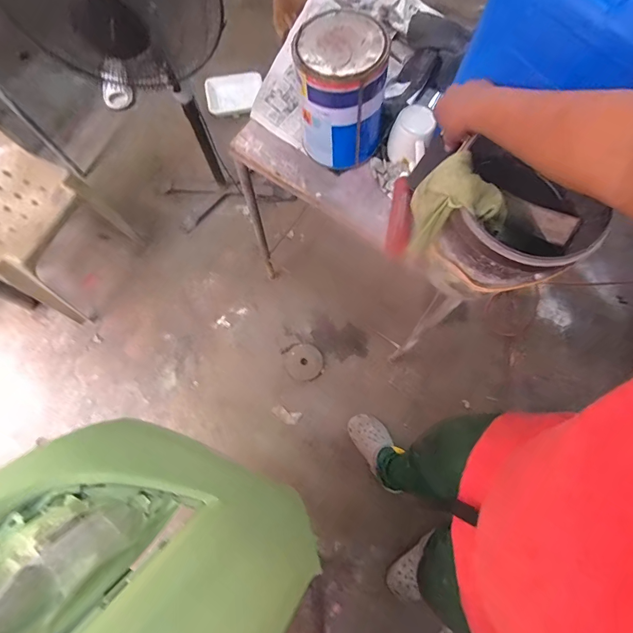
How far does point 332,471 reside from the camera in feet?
4.375

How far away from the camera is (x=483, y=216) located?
550mm

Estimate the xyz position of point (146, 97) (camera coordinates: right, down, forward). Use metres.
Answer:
(-0.770, -0.987, 1.741)

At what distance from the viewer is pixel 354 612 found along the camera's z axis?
1.234 m

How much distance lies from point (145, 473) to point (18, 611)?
0.227m

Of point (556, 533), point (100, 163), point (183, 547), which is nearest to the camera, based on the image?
point (556, 533)

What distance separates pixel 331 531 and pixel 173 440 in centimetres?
79.5

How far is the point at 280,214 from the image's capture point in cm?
167.4

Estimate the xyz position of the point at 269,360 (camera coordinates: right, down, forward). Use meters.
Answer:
(-0.178, 0.167, 1.445)

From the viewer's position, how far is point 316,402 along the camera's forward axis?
1.416m

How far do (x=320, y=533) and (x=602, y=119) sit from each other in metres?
1.307

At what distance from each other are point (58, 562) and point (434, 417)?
3.955ft

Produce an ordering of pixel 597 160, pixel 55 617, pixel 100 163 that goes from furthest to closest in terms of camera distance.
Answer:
1. pixel 100 163
2. pixel 55 617
3. pixel 597 160

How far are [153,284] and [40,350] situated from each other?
48.3 cm

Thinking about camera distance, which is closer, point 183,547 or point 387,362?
point 183,547

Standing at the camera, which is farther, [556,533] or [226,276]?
[226,276]

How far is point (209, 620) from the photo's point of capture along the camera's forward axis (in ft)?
2.159

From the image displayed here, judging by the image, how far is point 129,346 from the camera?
145.1 centimetres

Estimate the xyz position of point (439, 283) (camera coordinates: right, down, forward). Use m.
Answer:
(0.235, -0.062, 0.733)

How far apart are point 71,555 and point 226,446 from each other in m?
0.841

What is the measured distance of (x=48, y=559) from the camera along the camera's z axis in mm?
470

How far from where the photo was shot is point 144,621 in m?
0.590

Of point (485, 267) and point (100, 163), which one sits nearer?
point (485, 267)
